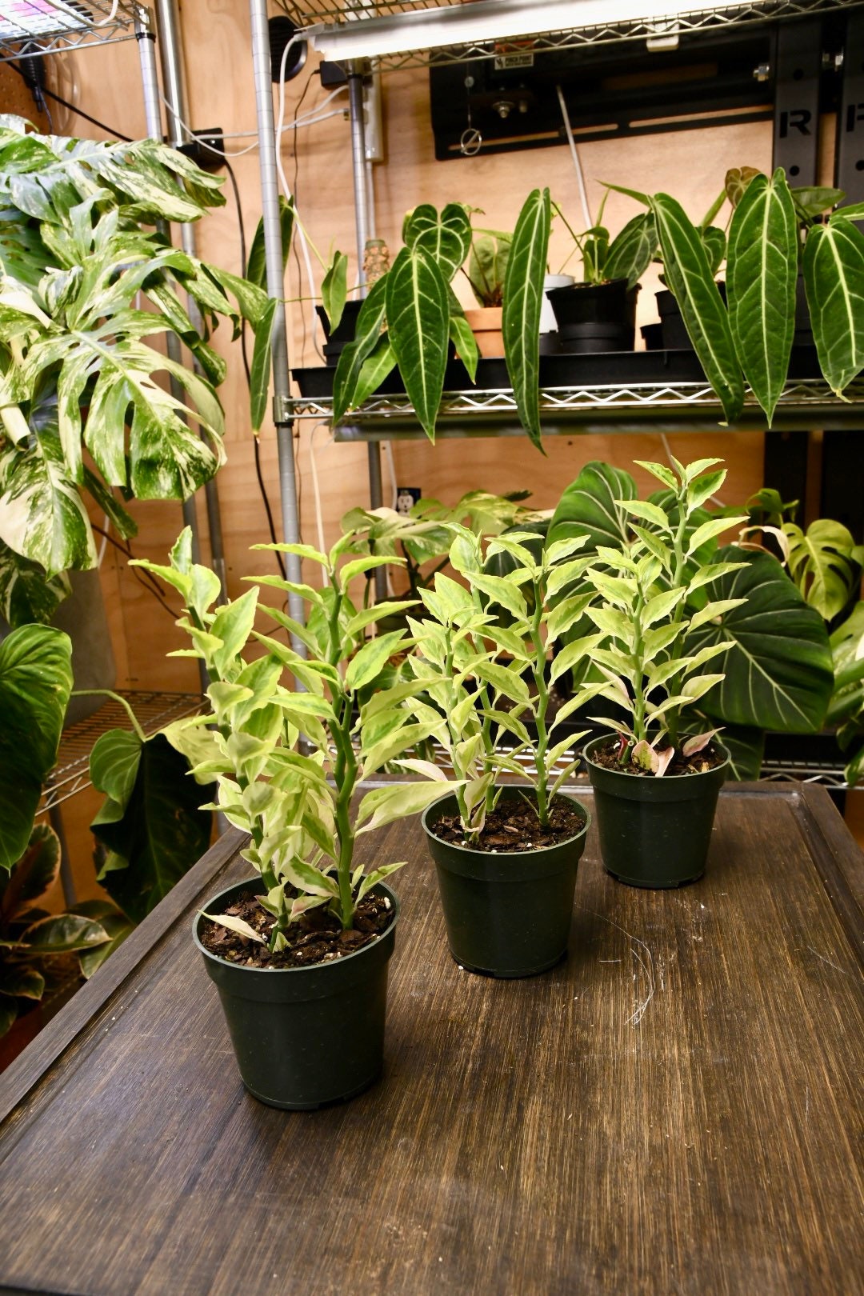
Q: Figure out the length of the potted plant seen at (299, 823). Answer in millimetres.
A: Somewhere around 298 mm.
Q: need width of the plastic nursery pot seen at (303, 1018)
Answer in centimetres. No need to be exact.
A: Probably around 12 cm.
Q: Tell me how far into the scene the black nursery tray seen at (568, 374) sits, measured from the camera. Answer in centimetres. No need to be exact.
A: The black nursery tray seen at (568, 374) sits about 126 cm away.
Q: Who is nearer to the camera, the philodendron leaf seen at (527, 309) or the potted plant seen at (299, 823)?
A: It's the potted plant.
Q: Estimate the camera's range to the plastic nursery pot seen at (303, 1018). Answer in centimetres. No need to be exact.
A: 64 cm or so.
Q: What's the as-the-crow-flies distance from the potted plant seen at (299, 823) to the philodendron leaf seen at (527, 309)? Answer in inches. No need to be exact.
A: Around 27 in.
